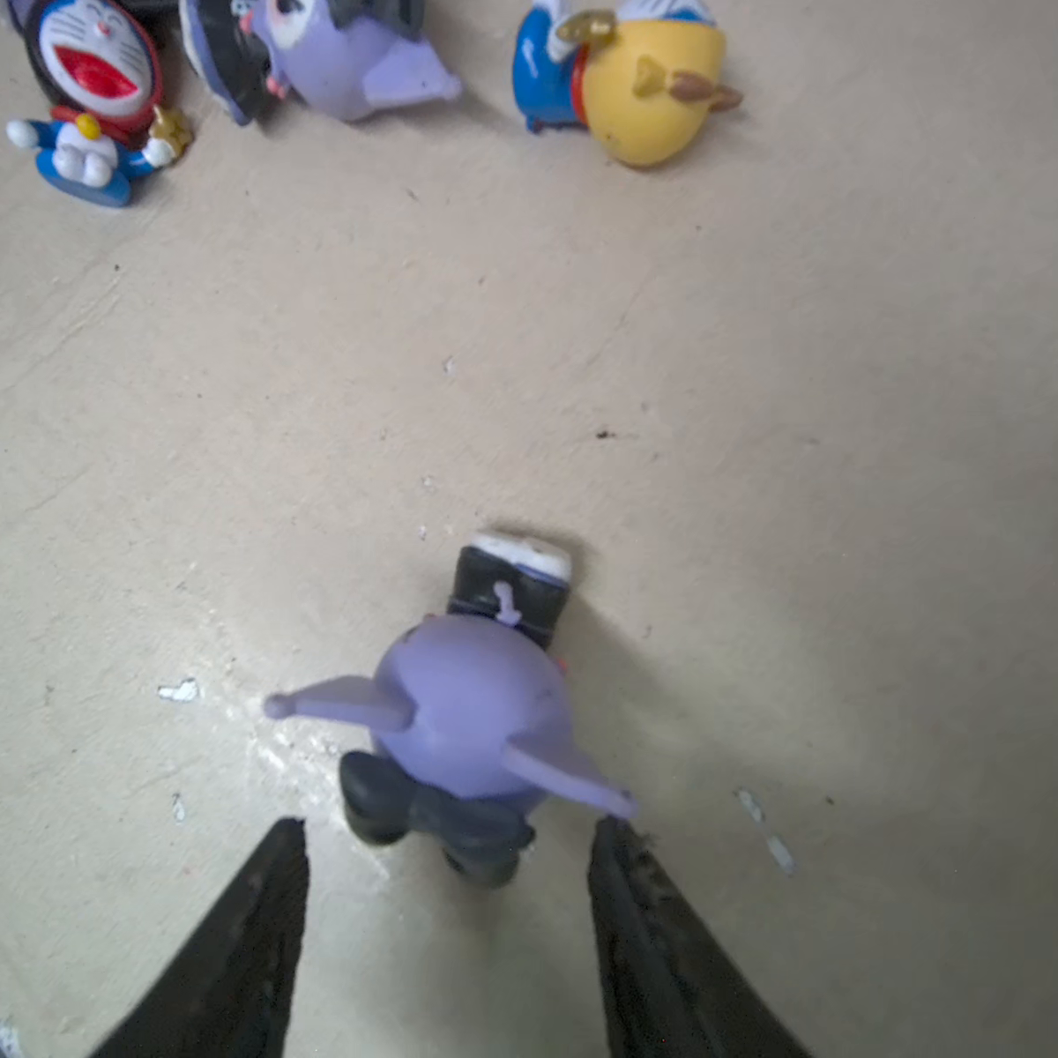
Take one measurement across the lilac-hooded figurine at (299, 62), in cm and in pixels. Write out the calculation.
True span ≈ 5.8 cm
Edges: (190, 62), (441, 62)
Span in the image = 441 − 190 = 251 px
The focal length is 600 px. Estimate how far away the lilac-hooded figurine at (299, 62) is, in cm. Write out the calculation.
Depth = focal length × true span ÷ span in the image = 600 × 5.8 ÷ 251 = 13.9 cm
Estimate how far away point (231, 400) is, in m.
0.15
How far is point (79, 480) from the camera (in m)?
0.15
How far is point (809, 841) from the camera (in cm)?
11.3
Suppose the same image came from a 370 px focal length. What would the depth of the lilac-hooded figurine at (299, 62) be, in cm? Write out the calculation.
Depth = focal length × true span ÷ span in the image = 370 × 5.8 ÷ 251 = 8.5 cm
